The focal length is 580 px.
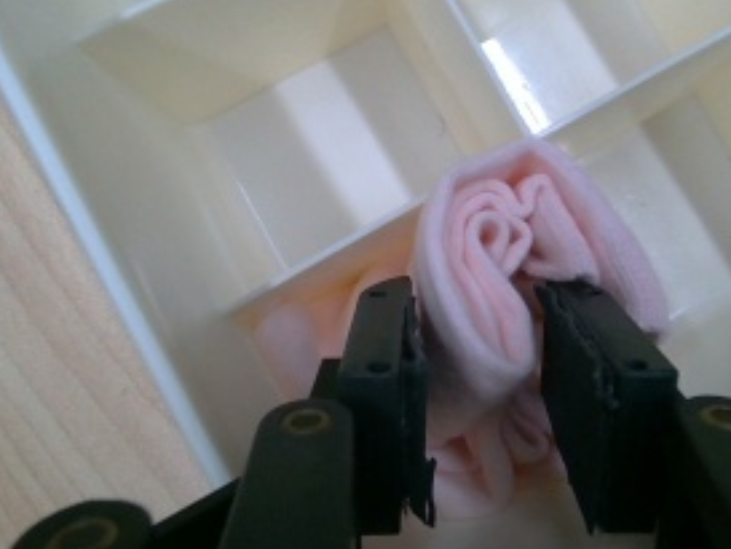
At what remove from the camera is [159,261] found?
9.3 centimetres

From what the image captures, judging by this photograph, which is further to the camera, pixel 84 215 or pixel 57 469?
pixel 57 469

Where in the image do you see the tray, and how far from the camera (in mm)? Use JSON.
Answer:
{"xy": [129, 295], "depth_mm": 76}

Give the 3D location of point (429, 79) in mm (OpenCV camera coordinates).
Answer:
(17, -50, 148)

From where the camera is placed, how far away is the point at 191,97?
146mm

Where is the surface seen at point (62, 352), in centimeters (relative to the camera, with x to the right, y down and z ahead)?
(-7.8, 2.0, 15.9)

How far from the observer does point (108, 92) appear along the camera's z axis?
117 millimetres

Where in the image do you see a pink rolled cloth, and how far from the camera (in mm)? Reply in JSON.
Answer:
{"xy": [494, 231], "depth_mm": 99}

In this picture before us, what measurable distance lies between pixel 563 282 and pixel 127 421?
12.0cm

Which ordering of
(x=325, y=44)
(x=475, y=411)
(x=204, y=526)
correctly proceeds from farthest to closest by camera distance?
(x=325, y=44) > (x=475, y=411) > (x=204, y=526)

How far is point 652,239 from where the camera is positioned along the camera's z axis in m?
0.15

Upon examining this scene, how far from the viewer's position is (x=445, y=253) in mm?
91

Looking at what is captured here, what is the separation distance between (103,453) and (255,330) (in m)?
0.07

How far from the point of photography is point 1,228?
164mm

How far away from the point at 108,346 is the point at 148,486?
3.7cm

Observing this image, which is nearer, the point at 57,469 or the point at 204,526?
the point at 204,526

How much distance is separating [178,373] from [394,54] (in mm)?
112

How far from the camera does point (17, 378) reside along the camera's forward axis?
6.29 inches

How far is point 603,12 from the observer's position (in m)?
0.15
